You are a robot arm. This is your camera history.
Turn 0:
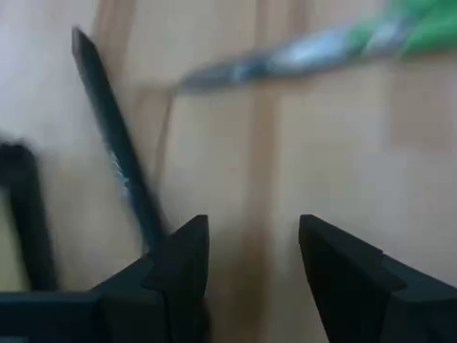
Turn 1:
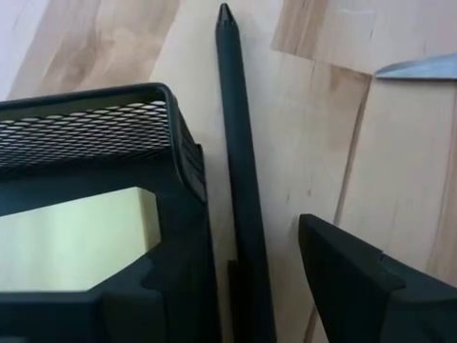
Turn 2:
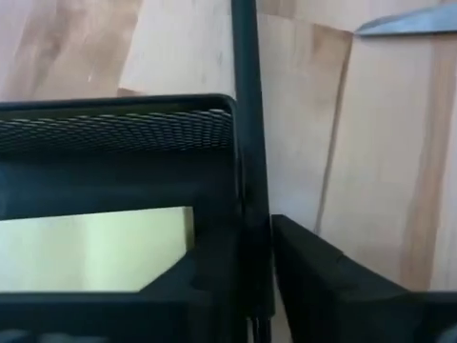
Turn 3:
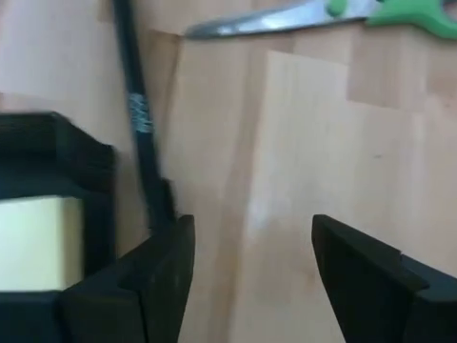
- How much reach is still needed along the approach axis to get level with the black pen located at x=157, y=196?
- Around 0.031 metres to go.
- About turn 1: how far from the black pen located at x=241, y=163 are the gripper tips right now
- 0.024 metres in a straight line.
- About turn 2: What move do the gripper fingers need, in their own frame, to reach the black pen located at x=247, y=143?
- 0.003 metres left, 0.029 metres up and 0.009 metres forward in the hand's frame.
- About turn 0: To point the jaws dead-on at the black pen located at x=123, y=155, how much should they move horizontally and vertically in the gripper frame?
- 0.050 metres left and 0.021 metres up should do it.
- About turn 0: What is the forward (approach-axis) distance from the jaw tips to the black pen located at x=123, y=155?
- Around 0.018 metres forward.
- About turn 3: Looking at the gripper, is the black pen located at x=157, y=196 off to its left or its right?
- Left for the black pen located at x=157, y=196.
